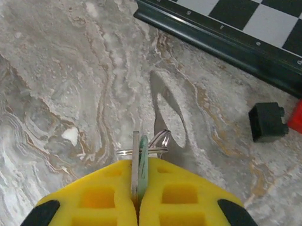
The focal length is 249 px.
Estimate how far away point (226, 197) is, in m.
0.065
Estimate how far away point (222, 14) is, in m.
0.264
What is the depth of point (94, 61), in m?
0.316
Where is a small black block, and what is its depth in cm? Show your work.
Pixel: (268, 121)
Endpoints: (249, 124), (283, 118)
Size in pixels = √((283 − 249)² + (124 − 118)²) = 35 px
Physical size ≈ 3.2 cm
Distance from the camera = focal length × physical size ÷ size in pixels = 249 × 3.2 ÷ 35 = 22.8 cm
